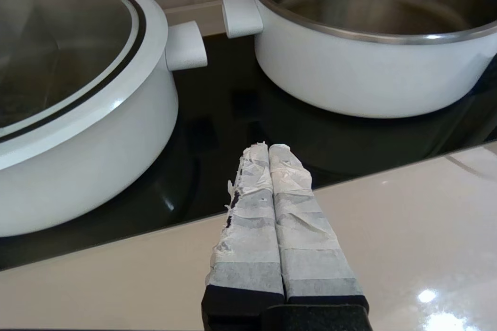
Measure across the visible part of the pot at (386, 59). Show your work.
Real span ≈ 27.7 cm
Edges: (256, 59), (492, 59)
Span in pixels = 492 - 256 = 236 px
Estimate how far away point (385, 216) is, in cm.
30.1
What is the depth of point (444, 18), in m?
0.448
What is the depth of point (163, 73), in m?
0.312
